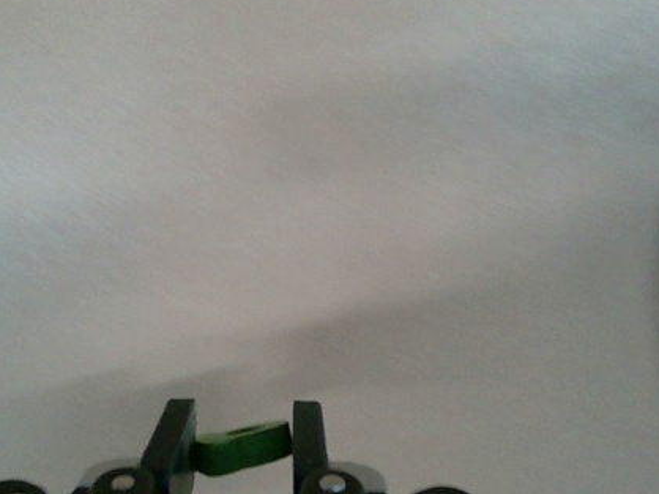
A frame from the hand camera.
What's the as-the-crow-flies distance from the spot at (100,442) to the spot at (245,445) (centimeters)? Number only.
8.4
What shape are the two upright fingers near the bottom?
Narrow, tapered bars
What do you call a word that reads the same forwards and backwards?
A word that reads the same in both directions is called a palindrome.
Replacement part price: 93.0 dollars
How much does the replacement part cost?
The replacement part costs 93.0 dollars.
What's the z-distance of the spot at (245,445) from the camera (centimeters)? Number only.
14.9
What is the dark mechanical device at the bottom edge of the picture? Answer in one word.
Gripper
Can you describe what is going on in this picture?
A dark two-fingered gripper at the bottom of the view is holding a small green piece between its fingers. Behind it is a plain, pale grey surface with soft shadows, and nothing else stands out.
